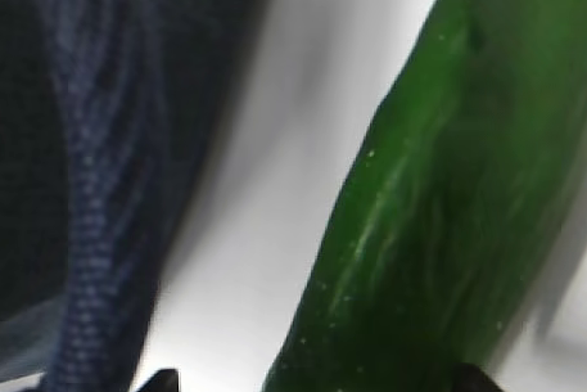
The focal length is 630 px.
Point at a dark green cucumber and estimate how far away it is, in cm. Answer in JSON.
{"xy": [456, 197], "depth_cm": 11.6}
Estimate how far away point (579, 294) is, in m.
0.138
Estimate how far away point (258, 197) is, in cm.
19.6
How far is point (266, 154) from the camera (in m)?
0.192
